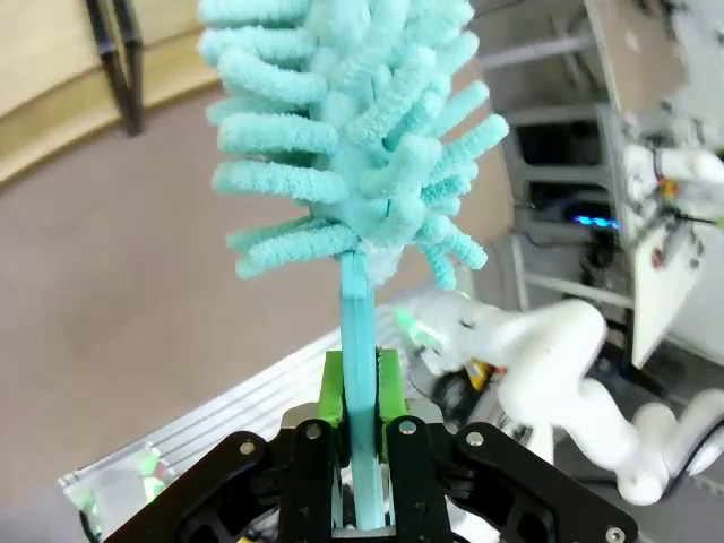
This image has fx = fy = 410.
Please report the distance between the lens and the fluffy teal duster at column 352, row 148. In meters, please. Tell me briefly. Roughly 0.107 metres.
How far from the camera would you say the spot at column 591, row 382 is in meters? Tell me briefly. Roughly 0.676 metres.
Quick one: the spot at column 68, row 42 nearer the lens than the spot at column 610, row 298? Yes
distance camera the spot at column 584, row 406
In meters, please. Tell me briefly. The camera is 0.643 metres from the spot at column 584, row 406.
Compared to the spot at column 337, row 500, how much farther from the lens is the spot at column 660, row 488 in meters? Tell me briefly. My estimate is 0.475 metres.
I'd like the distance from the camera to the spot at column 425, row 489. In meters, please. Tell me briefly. Somewhere near 0.086 metres.
